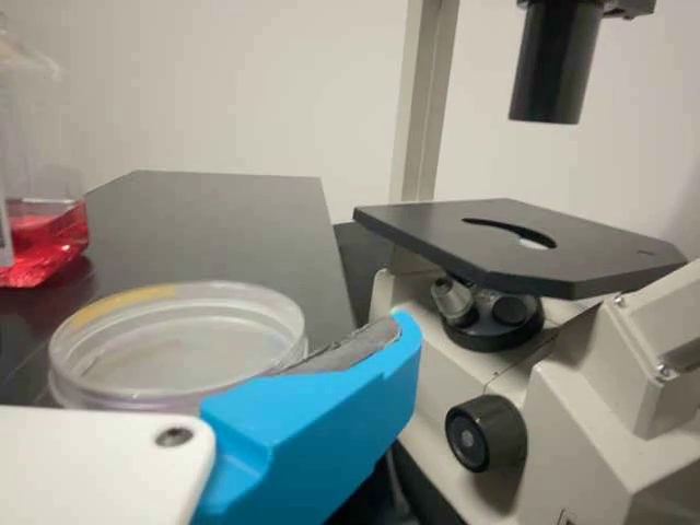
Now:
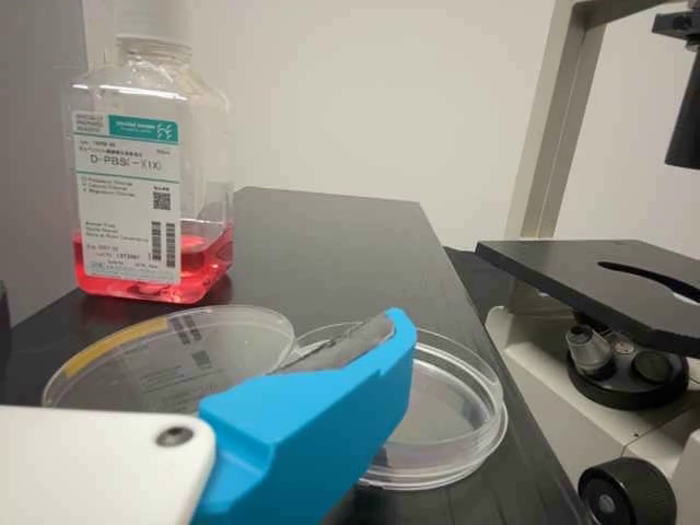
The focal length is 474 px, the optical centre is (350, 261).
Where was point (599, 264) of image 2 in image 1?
[463, 220]
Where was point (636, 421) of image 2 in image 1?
[496, 361]
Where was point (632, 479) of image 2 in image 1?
[487, 414]
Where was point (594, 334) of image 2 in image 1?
[455, 284]
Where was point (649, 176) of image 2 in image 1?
[542, 143]
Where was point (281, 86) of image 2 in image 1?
[177, 66]
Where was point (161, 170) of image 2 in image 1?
out of view
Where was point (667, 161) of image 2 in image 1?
[510, 116]
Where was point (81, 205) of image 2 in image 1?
out of view
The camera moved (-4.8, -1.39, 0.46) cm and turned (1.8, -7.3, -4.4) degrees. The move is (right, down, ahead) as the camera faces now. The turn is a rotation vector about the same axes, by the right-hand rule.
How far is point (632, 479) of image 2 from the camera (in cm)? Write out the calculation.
Match in image 1: (487, 414)
Lens distortion: small
With the camera's turn undone = (487, 414) rotated by (-1.8, 7.3, 4.4) degrees = (544, 451)
Disparity in x = 544 - 632 = -88 px
Pixels from centre = 544 - 350 = 194 px
Depth = (focal length × move right - pixels from centre × move ahead) / disparity = (474 × (-4.8) - 194 × 0.46) / (-88) = (-2275.2 - 89.24) / (-88) = -2364.44 / (-88) = 26.9 cm
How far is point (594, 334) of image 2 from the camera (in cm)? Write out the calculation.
Match in image 1: (455, 284)
Lens distortion: small
With the camera's turn undone = (455, 284) rotated by (-1.8, 7.3, 4.4) degrees = (518, 311)
Disparity in x = 518 - 594 = -76 px
Pixels from centre = 518 - 350 = 168 px
Depth = (focal length × move right - pixels from centre × move ahead) / disparity = (474 × (-4.8) - 168 × 0.46) / (-76) = (-2275.2 - 77.28) / (-76) = -2352.48 / (-76) = 31.0 cm
